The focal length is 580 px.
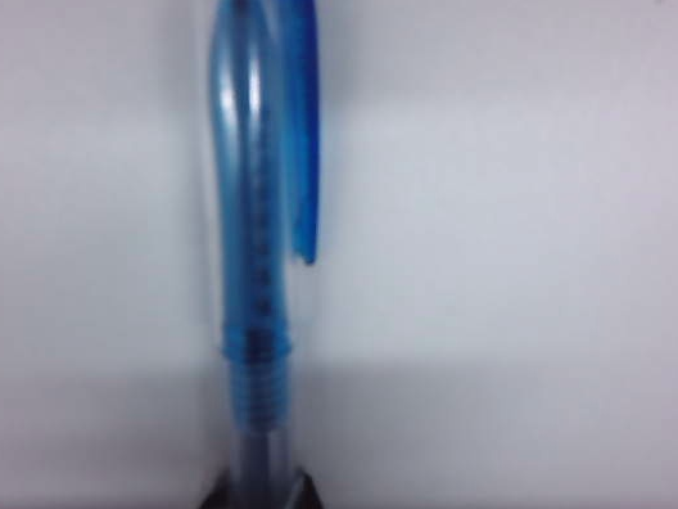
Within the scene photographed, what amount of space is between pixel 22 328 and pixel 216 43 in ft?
0.188

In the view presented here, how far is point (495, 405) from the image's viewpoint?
104 mm

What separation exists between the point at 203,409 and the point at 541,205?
6.6cm

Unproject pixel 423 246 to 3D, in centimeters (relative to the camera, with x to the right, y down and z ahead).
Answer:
(1.4, -0.1, 9.7)

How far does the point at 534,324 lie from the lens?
101 millimetres

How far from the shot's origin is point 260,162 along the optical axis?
0.283ft

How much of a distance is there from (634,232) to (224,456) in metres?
0.080

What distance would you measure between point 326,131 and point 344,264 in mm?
22

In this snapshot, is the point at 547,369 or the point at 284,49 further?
the point at 547,369

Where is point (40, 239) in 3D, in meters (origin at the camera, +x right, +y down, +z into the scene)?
(-0.048, -0.002, 0.093)

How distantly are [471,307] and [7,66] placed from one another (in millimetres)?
82

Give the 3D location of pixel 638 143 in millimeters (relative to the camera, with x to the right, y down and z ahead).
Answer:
(47, -18, 95)

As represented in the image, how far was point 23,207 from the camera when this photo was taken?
0.301 ft

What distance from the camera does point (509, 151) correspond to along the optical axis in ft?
0.309

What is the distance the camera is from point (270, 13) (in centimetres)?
8.1

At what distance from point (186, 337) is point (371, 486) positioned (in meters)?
0.044

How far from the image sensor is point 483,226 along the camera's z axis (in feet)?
0.319

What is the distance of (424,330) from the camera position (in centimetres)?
10.0

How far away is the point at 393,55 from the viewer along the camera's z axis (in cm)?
8.9
